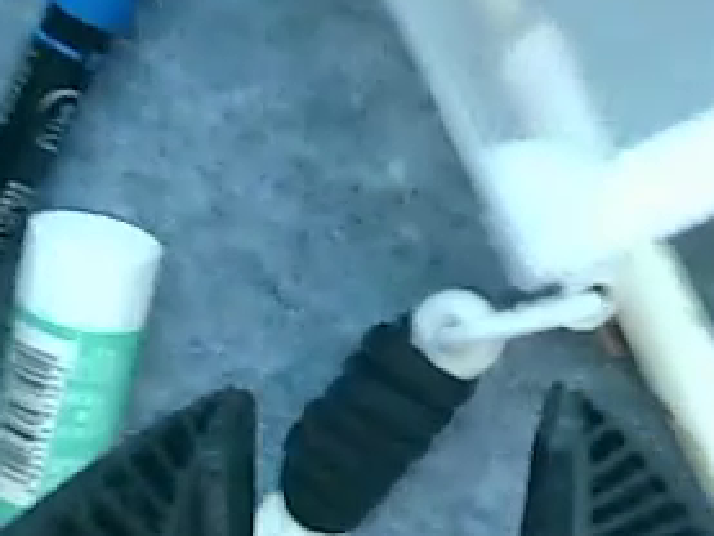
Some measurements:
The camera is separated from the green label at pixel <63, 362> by 0.17 m.
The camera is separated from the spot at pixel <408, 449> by 0.17 m.
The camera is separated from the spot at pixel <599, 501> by 0.11 m.
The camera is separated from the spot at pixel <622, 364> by 0.17 m.
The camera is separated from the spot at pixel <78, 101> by 0.18 m.
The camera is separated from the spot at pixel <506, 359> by 0.17 m.
